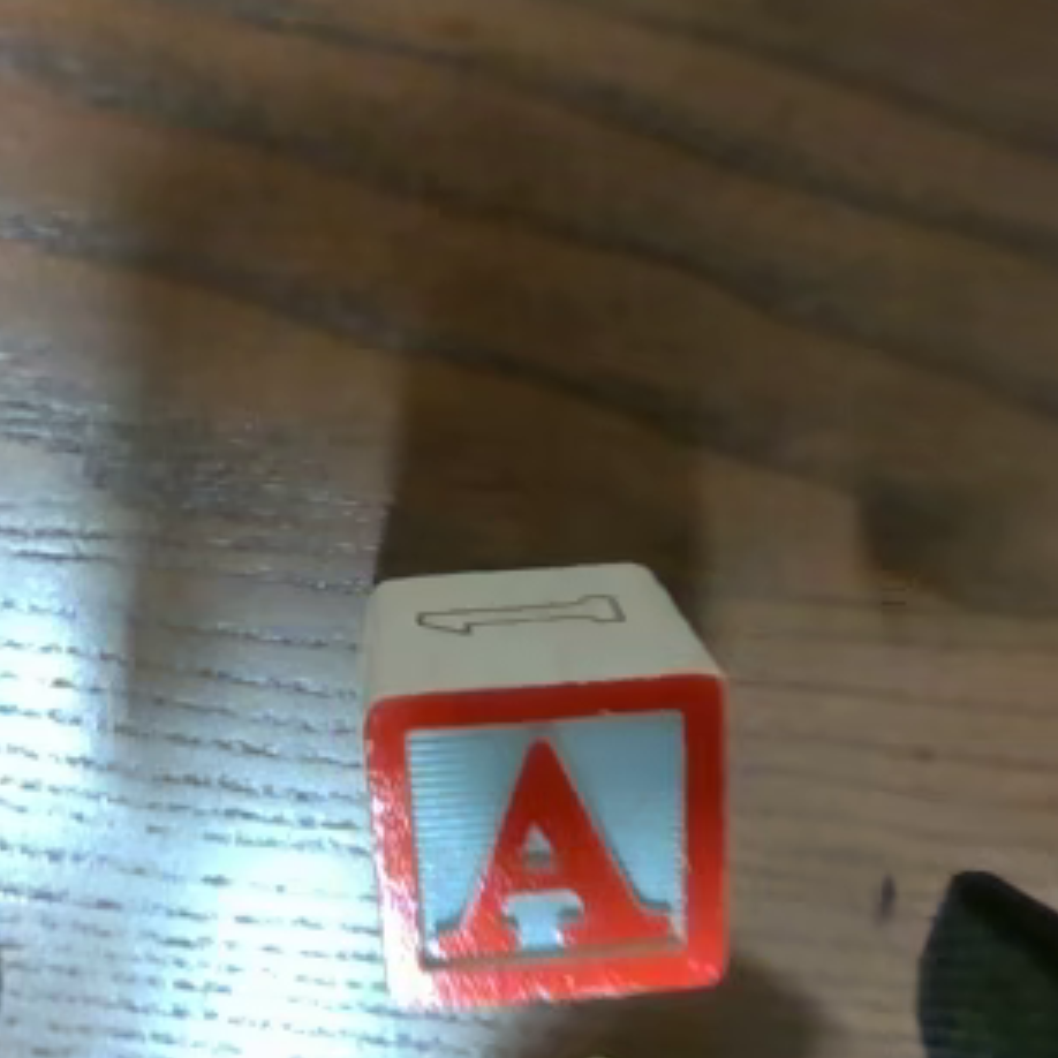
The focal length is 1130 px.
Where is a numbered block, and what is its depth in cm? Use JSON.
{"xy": [544, 682], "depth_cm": 8.9}
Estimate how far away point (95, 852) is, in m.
0.124
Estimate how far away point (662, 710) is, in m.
0.089
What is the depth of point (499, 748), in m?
0.090
